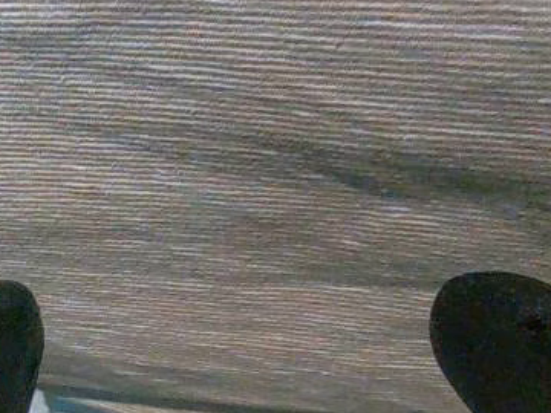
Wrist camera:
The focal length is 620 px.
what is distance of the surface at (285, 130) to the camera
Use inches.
4.9

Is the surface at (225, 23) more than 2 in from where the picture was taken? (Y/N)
Y.

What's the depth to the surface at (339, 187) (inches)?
5.2

